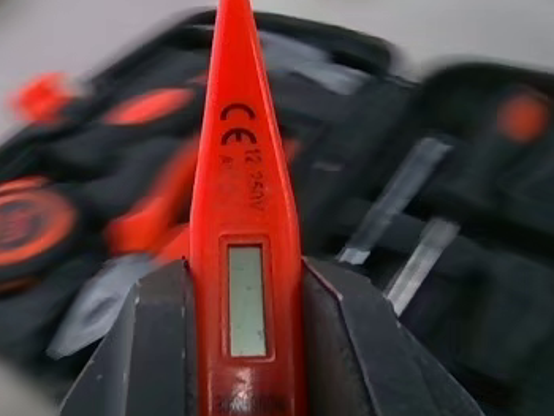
The range from the camera to the spot at (x=475, y=139) is 281mm.
The distance between the lens and the spot at (x=211, y=238) is 91mm.
The spot at (x=151, y=252) is at a depth of 233mm.
The camera is separated from the spot at (x=443, y=201) by 258mm.
Of the spot at (x=27, y=298) and the spot at (x=279, y=35), the one nearer the lens is the spot at (x=27, y=298).
